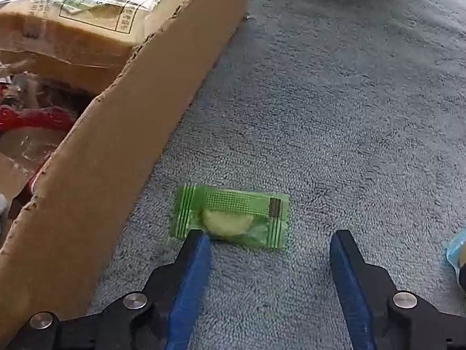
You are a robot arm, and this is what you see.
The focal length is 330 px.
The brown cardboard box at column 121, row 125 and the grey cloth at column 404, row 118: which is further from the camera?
I'd go with the grey cloth.
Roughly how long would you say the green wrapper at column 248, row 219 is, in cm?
It's 4.6 centimetres long.
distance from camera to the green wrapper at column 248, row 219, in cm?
Depth: 12.9 centimetres.
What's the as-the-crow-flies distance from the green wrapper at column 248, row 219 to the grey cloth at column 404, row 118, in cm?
Straight line: 10.3 centimetres.
